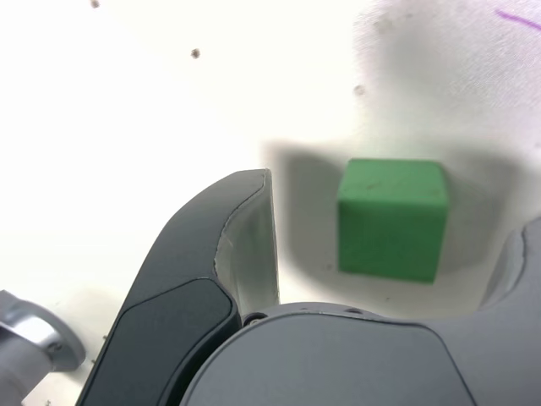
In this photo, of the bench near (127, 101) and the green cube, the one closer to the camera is the green cube.
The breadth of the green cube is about 1.6 inches.
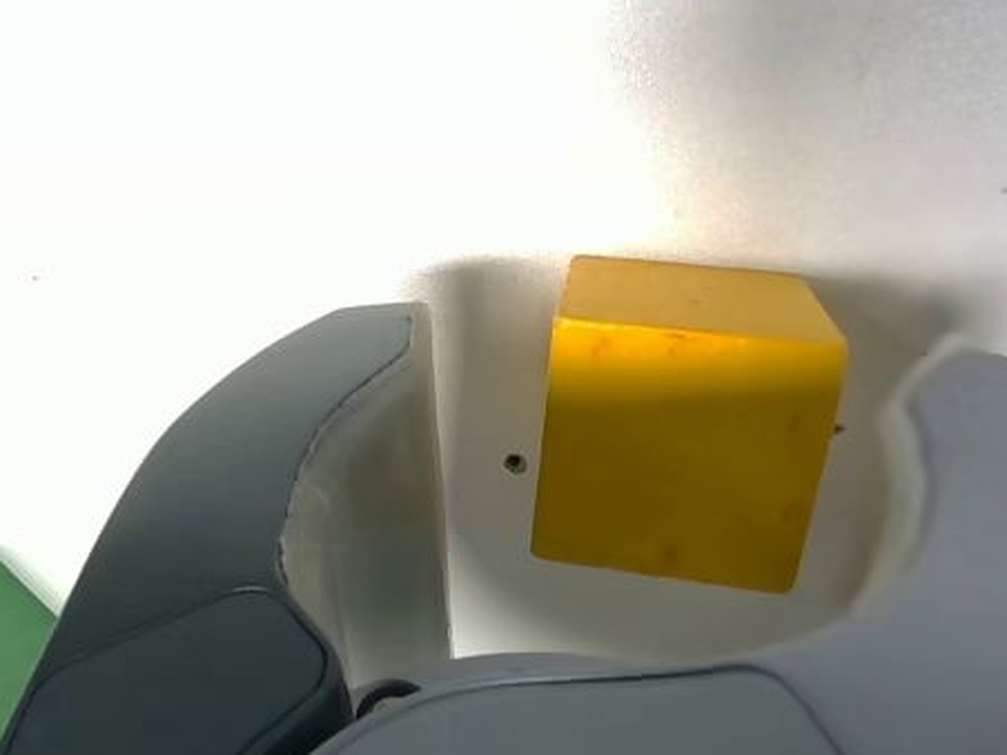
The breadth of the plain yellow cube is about 1.6 inches.
